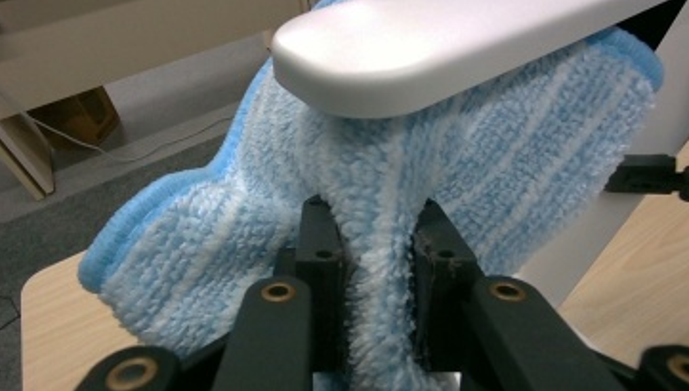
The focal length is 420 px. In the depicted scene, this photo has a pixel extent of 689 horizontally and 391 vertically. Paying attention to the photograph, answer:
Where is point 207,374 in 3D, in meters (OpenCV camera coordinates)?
(-0.022, 0.029, 0.066)

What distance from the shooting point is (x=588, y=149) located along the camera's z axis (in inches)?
4.28

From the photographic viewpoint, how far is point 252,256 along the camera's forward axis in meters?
0.097

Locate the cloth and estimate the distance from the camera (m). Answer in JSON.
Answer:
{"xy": [216, 226], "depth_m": 0.095}

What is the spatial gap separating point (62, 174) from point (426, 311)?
6.031 feet

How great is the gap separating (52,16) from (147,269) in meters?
1.460

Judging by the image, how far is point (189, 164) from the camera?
5.062ft

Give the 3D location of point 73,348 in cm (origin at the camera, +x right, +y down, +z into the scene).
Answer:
(-25.8, 14.5, 38.3)

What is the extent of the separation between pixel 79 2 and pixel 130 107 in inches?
27.83

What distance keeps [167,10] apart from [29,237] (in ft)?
2.874

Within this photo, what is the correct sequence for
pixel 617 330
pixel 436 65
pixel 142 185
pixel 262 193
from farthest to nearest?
pixel 142 185 → pixel 617 330 → pixel 262 193 → pixel 436 65

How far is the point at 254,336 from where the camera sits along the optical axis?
5.9cm

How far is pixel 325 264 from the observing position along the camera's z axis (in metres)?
0.074

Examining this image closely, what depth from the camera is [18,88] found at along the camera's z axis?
124.4cm

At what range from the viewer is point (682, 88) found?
0.224 m

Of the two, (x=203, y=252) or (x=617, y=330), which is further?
(x=617, y=330)

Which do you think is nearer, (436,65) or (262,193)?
(436,65)

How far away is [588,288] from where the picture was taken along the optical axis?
390 mm
